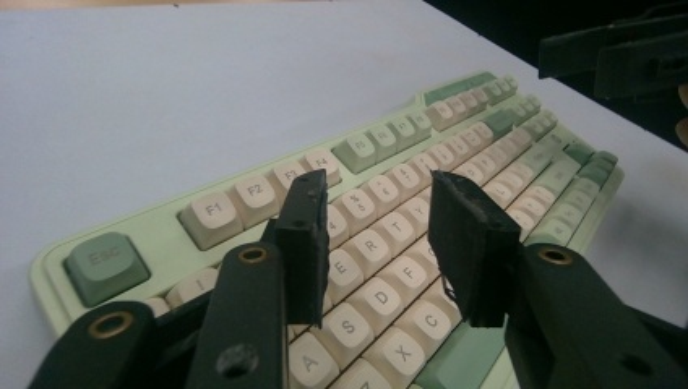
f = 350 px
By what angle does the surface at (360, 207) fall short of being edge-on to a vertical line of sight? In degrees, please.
79

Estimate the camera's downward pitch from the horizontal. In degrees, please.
44

